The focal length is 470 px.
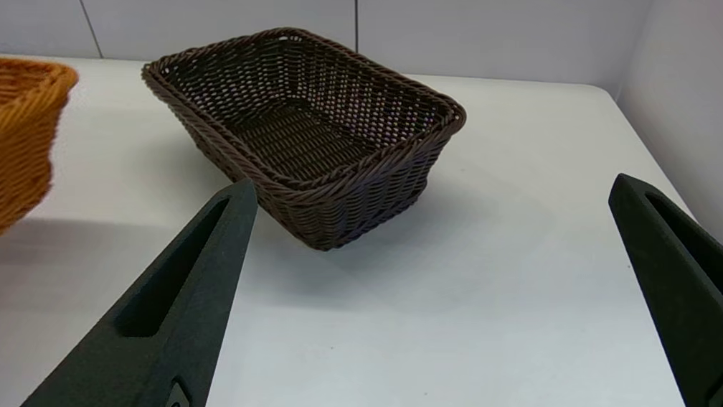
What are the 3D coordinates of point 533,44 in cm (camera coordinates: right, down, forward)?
(25.9, -23.9, 70.3)

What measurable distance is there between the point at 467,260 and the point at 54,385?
1.272 feet

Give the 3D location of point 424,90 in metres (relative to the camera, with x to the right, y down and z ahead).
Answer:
(0.063, -0.112, 0.470)

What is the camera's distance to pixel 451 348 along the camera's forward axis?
1.154 feet

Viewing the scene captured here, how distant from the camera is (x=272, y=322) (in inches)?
14.26

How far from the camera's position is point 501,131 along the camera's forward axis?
620 mm

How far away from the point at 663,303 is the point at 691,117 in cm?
58.9

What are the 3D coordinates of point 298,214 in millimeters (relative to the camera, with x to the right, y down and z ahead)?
(-52, 9, 389)

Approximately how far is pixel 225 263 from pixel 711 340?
0.322ft

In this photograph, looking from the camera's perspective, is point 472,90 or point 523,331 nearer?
point 523,331

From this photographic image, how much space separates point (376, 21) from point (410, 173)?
0.36 meters

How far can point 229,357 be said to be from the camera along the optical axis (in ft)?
1.11

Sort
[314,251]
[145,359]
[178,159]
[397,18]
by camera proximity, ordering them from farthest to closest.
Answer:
1. [397,18]
2. [178,159]
3. [314,251]
4. [145,359]

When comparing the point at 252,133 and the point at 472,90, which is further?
the point at 472,90

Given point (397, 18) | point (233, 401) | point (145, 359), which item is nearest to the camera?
point (145, 359)

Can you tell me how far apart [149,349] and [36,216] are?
19.06 inches

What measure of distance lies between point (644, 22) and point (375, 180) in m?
0.56

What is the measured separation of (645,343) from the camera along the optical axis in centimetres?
35.9

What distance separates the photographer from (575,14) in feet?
2.20

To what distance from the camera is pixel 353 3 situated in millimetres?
680

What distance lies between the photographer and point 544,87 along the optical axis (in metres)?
0.74

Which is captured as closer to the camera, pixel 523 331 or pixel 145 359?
pixel 145 359

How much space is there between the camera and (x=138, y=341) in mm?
75
